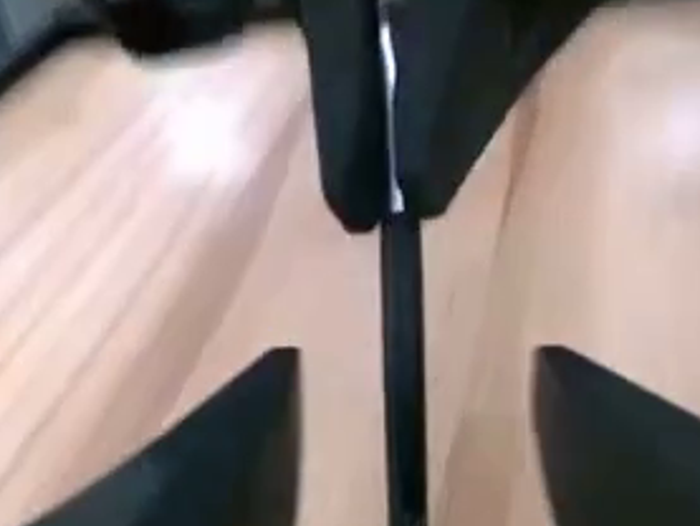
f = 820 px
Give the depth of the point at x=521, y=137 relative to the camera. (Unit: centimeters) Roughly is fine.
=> 43 cm from the camera.
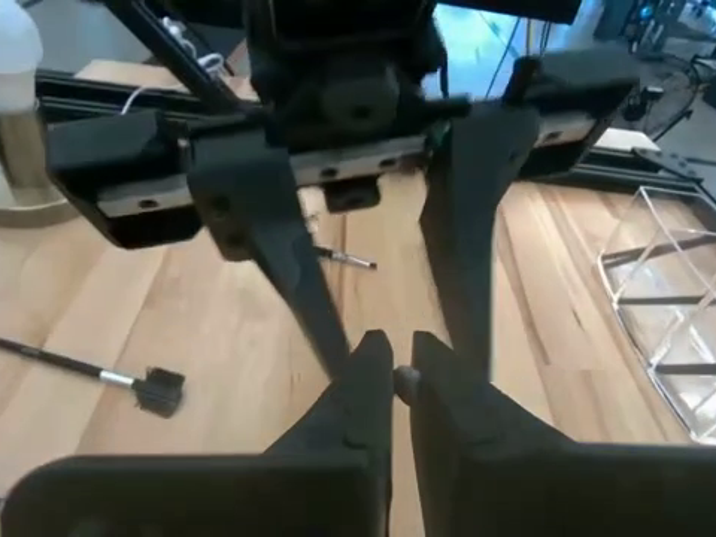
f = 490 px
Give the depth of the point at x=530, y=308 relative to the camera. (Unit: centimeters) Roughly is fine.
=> 38 cm from the camera.
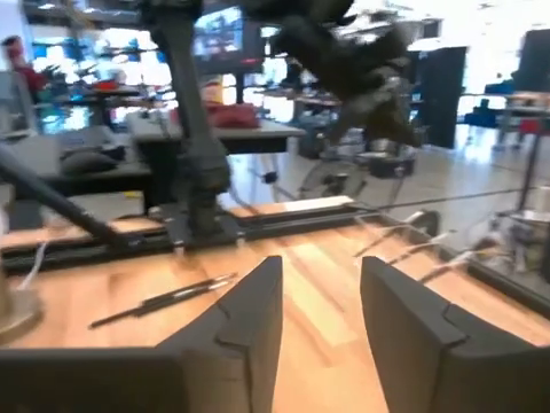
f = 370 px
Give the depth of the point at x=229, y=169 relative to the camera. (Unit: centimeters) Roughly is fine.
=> 64 cm from the camera.
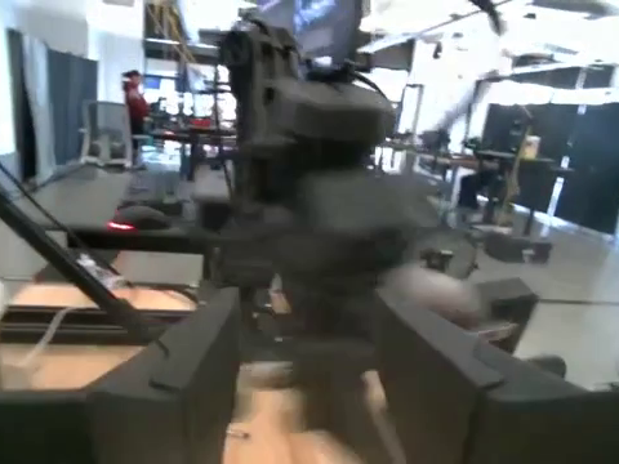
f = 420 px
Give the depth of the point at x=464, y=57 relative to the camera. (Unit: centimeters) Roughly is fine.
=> 472 cm from the camera.
